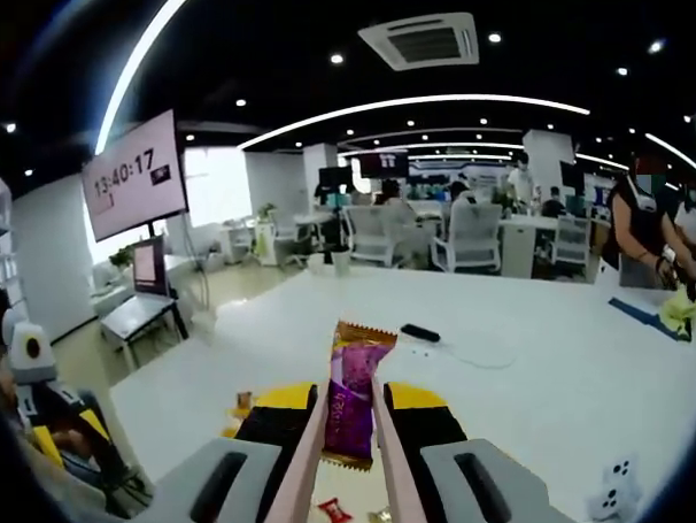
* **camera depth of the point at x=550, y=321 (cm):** 55
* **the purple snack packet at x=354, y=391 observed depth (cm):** 11
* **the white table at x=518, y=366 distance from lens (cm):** 42
